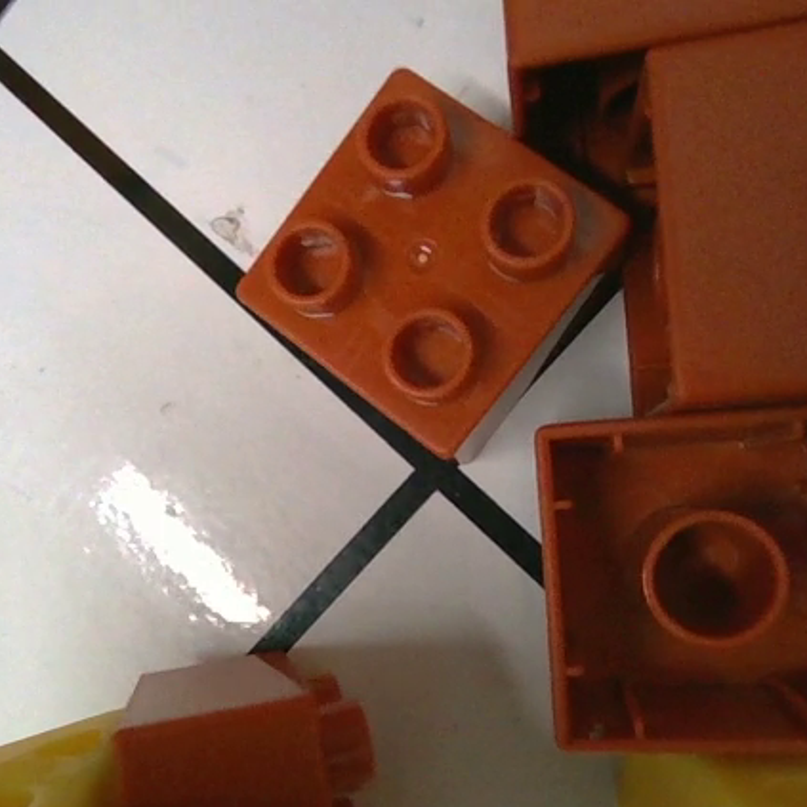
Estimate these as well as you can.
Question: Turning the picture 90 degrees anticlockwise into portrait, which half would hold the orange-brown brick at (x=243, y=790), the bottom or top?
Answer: Bottom.

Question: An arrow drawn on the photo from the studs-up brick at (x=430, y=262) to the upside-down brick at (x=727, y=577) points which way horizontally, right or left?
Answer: Right.

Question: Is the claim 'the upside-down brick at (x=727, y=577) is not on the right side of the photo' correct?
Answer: No.

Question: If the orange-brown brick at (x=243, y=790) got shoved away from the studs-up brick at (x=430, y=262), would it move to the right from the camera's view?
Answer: No.

